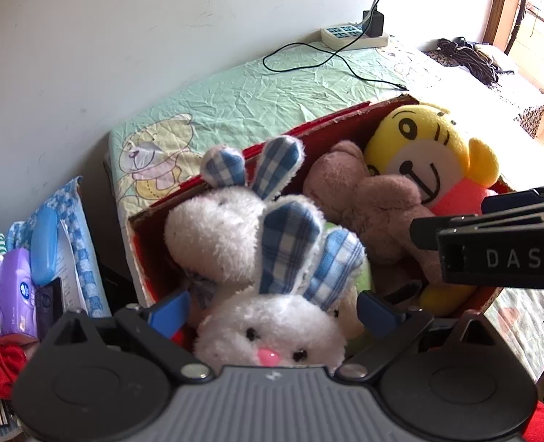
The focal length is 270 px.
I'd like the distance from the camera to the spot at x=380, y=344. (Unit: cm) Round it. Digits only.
7
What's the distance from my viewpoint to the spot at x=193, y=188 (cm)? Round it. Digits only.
19
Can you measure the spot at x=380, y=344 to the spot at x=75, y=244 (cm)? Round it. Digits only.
44
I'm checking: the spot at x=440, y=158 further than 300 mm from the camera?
No.
